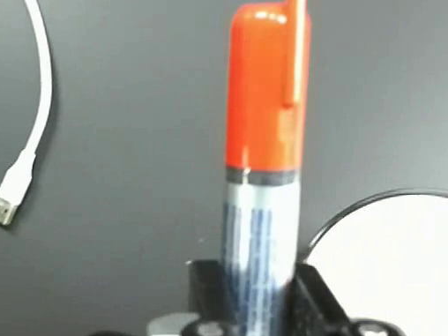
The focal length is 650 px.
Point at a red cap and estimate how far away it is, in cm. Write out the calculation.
Position in the image: (269, 41)
Opposite edges: (263, 170), (272, 3)
Size in pixels = sqrt((272 - 263)^2 + (170 - 3)^2) = 167 px
Physical size ≈ 3.7 cm
Depth = focal length * physical size / size in pixels = 650 * 3.7 / 167 = 14.4 cm
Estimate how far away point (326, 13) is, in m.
0.348
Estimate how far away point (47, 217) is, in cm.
34.9
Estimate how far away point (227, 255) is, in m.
0.160
